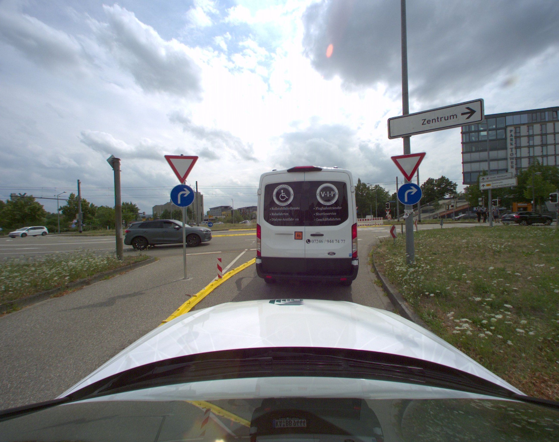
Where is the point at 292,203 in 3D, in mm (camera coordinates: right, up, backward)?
(171, 303, -4017)

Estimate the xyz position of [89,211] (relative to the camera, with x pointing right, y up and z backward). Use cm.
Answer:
(-5338, 228, -5757)

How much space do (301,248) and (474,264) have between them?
16.2ft

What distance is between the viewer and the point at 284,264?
3.87 metres

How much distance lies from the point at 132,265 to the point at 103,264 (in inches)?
29.0

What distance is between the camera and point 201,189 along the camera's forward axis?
5.51 metres

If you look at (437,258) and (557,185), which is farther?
(557,185)

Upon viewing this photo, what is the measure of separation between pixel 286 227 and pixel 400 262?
307 cm

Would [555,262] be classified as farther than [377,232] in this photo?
No

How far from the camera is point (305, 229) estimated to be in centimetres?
394

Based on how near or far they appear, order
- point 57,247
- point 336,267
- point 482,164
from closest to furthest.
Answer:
point 336,267 < point 57,247 < point 482,164

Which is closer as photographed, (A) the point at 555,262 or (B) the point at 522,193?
(A) the point at 555,262

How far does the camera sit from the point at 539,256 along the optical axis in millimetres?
6031

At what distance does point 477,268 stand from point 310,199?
4689 millimetres

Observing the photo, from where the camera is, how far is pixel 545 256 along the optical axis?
603cm

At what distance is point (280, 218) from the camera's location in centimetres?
414

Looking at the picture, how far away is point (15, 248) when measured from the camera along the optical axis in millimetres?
14367

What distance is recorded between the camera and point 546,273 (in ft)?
14.8

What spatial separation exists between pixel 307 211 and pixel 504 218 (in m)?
29.8

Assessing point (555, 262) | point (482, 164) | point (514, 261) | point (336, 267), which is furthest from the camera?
point (482, 164)

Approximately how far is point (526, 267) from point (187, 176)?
8362 mm

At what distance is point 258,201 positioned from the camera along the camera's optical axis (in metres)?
4.14

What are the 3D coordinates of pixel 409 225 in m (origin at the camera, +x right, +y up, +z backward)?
(15.95, -0.70, -26.52)
